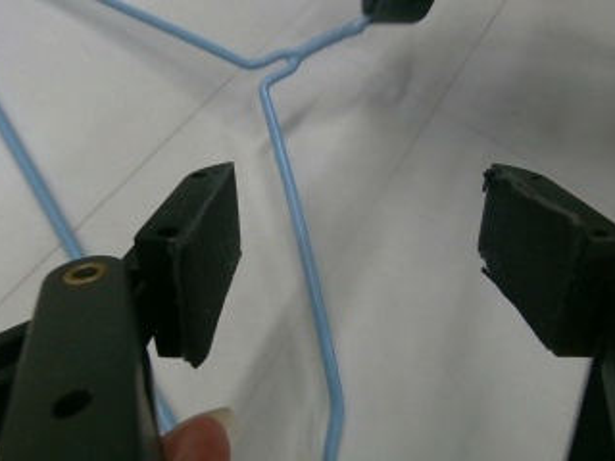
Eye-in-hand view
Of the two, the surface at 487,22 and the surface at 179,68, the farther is the surface at 487,22.
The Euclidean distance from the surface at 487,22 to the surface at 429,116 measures 90 mm.
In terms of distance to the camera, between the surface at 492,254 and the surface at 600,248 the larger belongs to the surface at 492,254.
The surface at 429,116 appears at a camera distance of 210 mm.
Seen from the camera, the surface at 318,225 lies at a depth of 178 mm.
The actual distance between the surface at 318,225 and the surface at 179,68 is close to 106 mm.
